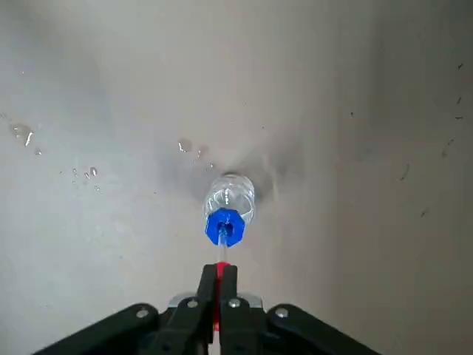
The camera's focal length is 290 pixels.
From the wrist camera view, how far is the bottle @ (x=229, y=203) from the fingertips, in millimetres? No need to be exact.
It measures 129 mm.
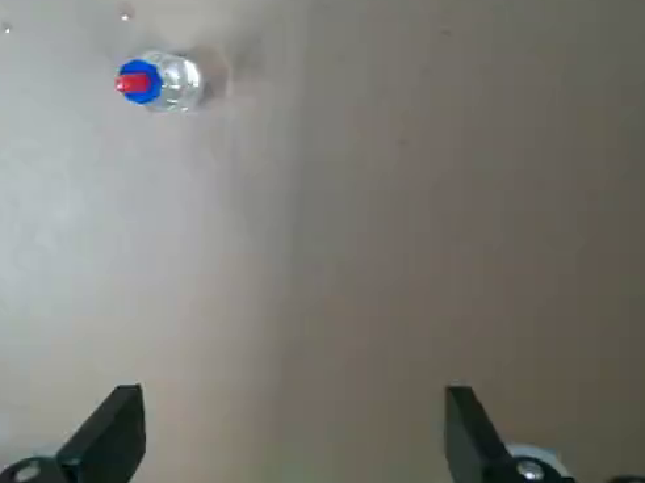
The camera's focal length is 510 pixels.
From the wrist camera view, how far is the bottle @ (x=162, y=80) from the fingertips, in millimetres? No need to be exact.
It measures 342 mm.
